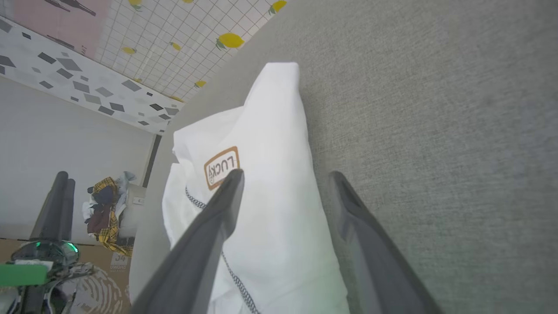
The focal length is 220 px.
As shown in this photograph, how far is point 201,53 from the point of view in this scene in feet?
3.250

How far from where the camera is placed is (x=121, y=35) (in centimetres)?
90.1

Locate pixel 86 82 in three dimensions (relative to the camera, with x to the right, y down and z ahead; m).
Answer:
(-1.080, -0.410, 1.160)

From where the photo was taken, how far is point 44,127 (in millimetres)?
1335

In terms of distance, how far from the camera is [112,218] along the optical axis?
1.276 meters

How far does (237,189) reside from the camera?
0.309ft

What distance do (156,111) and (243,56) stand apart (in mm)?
1319

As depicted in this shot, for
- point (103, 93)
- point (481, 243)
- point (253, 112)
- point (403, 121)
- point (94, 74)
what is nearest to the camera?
point (481, 243)

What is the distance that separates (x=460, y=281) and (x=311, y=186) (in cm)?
8.7

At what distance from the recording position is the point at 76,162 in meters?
1.431

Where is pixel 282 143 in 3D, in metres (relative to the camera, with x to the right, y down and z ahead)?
(0.002, -0.008, 0.142)

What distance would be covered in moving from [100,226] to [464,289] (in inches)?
64.32

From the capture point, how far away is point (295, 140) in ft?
0.477

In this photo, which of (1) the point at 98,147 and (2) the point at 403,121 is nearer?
(2) the point at 403,121

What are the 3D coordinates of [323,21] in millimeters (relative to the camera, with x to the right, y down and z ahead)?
(46, -141, 222)

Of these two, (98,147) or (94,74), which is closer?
(94,74)

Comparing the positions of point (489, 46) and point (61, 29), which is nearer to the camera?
point (489, 46)

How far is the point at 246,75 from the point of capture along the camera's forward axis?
1.024 ft

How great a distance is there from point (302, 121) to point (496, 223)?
11.6cm

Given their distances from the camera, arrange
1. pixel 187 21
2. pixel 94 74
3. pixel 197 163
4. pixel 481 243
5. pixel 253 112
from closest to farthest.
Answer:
pixel 481 243 → pixel 253 112 → pixel 197 163 → pixel 187 21 → pixel 94 74

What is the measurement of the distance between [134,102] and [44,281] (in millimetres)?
1370

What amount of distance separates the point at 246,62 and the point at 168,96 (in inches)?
44.93

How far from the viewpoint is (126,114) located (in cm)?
144.8
